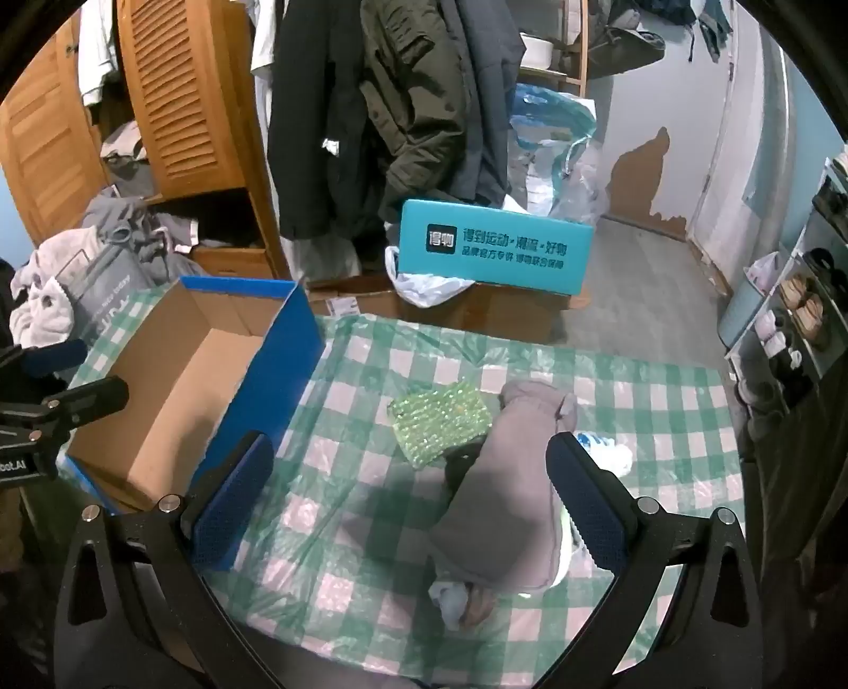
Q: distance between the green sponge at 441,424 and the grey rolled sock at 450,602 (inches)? Close to 7.7 inches.
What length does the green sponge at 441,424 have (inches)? Maybe 4.3 inches.
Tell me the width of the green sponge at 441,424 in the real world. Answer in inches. About 2.8 inches, judging by the image.
